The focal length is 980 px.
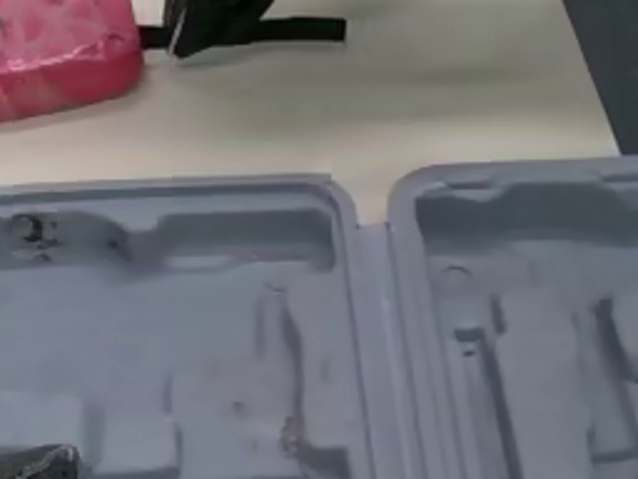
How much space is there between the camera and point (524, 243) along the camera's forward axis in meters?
0.26

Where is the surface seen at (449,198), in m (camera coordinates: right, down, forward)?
(0.034, -0.010, 0.257)

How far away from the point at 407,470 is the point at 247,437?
0.04 m

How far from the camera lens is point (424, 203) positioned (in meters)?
0.26

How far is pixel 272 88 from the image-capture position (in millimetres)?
310

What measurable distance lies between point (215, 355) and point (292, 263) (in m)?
0.04

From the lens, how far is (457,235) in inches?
10.12

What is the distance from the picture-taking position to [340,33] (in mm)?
325

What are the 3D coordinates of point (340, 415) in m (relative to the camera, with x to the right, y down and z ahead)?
(0.005, 0.039, 0.216)

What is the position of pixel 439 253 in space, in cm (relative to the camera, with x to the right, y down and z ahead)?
(3.1, 0.4, 25.2)

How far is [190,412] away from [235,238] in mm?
54

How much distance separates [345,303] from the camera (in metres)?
0.24

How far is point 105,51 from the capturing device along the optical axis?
308 millimetres

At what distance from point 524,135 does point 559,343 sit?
0.09 meters

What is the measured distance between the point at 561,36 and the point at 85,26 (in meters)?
0.15

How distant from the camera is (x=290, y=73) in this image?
315 millimetres

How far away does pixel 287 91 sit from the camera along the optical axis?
0.31 meters

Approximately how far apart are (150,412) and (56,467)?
0.13 metres
